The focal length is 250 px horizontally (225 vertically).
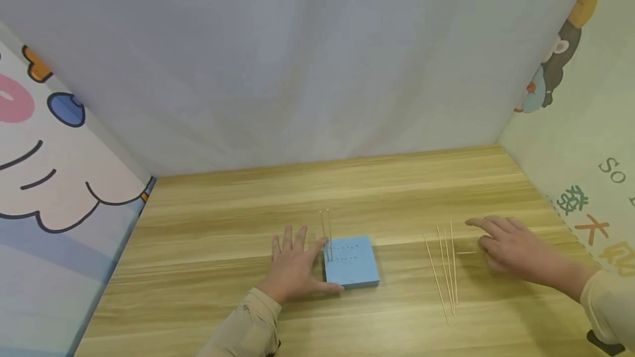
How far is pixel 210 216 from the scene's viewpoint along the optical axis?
0.620 metres

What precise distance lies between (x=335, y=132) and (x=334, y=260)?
1.223 feet

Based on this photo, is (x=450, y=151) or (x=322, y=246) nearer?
(x=322, y=246)

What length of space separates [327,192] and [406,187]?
201 millimetres

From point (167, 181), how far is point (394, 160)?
0.642m

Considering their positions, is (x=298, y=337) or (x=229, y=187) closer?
(x=298, y=337)

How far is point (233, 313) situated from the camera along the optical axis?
356mm

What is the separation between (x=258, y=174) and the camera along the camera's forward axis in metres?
0.704

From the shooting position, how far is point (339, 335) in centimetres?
44.6

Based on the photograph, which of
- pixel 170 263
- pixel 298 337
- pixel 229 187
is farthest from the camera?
pixel 229 187

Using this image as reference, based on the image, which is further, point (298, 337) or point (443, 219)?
point (443, 219)

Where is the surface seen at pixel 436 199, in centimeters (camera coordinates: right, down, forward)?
(28.0, 5.3, 61.7)

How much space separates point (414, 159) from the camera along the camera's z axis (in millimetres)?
692

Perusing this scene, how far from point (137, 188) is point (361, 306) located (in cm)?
64.7

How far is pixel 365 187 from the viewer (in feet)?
2.108

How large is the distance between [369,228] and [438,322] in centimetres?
22.5

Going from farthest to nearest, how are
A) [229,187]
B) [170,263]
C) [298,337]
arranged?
[229,187], [170,263], [298,337]

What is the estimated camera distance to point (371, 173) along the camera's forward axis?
2.201 ft

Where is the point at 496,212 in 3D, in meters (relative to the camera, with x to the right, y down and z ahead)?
(0.407, 0.085, 0.588)

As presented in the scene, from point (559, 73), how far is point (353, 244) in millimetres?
580

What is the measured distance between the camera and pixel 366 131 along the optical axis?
27.09 inches

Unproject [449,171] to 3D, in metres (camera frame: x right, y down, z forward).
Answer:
(0.332, -0.022, 0.660)

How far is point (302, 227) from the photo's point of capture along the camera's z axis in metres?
0.544
